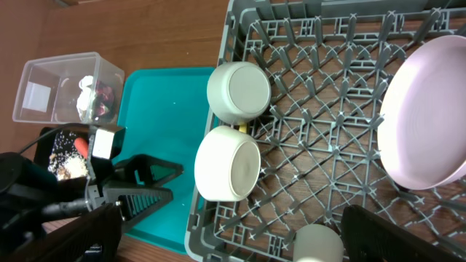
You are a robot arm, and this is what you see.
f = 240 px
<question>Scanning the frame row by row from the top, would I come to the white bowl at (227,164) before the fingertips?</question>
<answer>Yes.</answer>
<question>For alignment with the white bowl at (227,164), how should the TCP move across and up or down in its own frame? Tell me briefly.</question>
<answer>Go 0.006m to the left and 0.116m down.</answer>
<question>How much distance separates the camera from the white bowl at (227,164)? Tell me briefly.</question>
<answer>Roughly 0.341m from the viewpoint.</answer>
